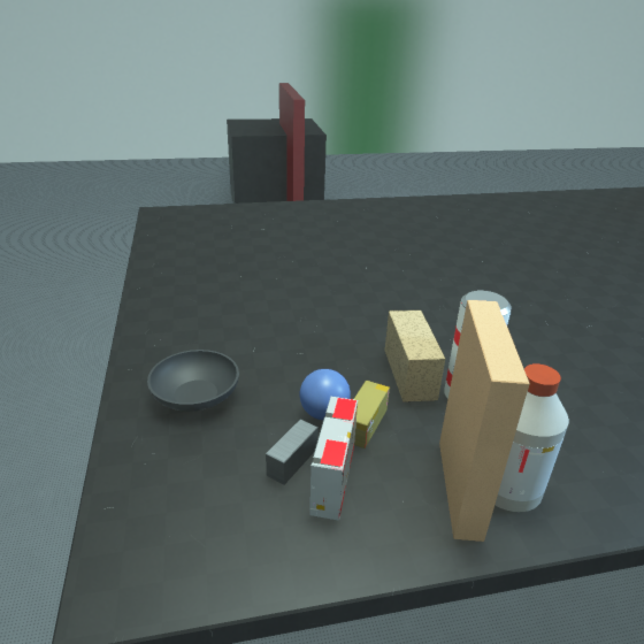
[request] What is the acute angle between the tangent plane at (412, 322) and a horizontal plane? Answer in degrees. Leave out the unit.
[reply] 0
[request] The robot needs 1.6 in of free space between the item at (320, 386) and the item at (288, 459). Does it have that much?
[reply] No
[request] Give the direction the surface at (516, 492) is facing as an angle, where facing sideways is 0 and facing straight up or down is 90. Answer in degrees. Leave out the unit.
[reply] 0
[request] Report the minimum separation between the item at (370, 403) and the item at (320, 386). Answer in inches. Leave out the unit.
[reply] 0.2
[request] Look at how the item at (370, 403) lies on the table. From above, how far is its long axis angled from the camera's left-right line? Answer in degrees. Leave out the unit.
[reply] 65
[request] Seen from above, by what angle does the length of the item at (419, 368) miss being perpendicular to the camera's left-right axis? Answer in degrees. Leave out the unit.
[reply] 7
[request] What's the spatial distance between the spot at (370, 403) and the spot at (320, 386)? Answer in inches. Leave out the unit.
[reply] 2.3
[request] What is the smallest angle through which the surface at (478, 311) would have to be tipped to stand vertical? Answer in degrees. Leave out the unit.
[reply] 89
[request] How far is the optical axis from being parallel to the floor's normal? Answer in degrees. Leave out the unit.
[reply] 58
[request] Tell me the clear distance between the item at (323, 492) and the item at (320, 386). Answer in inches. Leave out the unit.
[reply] 0.8
